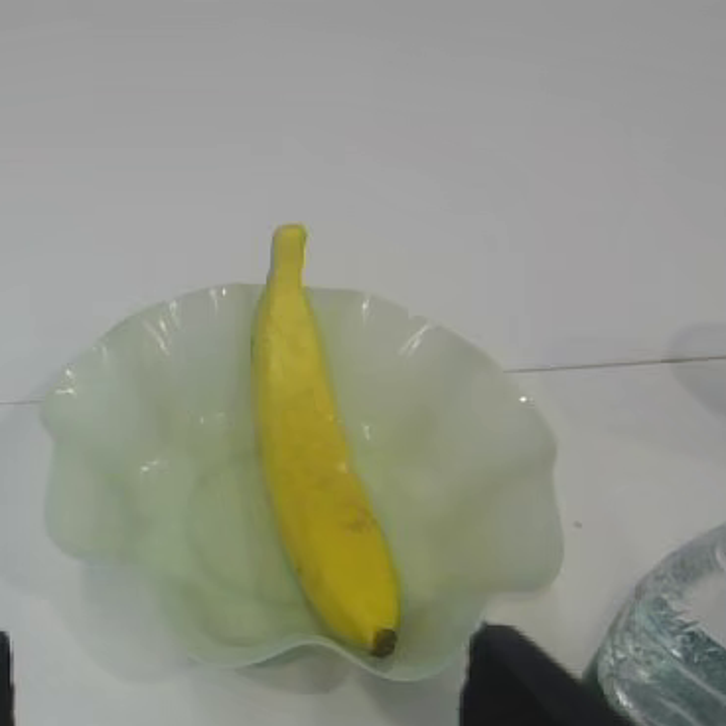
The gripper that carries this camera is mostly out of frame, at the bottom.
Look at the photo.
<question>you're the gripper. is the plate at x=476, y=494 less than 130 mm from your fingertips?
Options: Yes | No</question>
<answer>No</answer>
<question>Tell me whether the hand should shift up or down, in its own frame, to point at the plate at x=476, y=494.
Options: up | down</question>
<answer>down</answer>
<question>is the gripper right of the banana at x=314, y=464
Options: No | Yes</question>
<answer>No</answer>
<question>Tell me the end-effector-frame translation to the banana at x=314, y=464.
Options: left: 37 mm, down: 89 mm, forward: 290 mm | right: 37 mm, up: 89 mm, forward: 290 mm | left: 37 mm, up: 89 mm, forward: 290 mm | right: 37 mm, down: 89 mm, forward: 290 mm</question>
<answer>right: 37 mm, down: 89 mm, forward: 290 mm</answer>
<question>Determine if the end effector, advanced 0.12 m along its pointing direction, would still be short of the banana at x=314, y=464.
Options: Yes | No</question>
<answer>Yes</answer>
